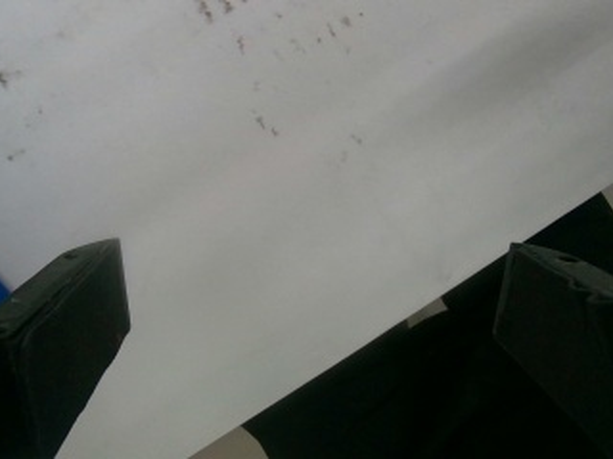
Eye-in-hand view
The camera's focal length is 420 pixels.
- Compared with the spot at (537, 203), is the spot at (370, 29) farther from the camera?
- No
- How far away from the viewer does the spot at (514, 326) sit? A rough figure will do.
- 0.09 m
- Q: distance between the spot at (514, 326) and the spot at (537, 203)? A rough figure will do.
- 0.23 m
- How far is the spot at (110, 169) to the spot at (370, 29)? A rough figure will do.
- 0.17 m
- Tell me the distance from the camera to the spot at (416, 232). A rough figure will do.
- 0.28 m
- Depth-wise, the spot at (363, 393) or the spot at (110, 169): which comes first?
- The spot at (110, 169)
- Depth estimate for the spot at (569, 48), please. A rough figure will do.
- 0.28 m
- need distance the spot at (363, 393) to the spot at (569, 48)
A rough figure will do.
- 0.32 m
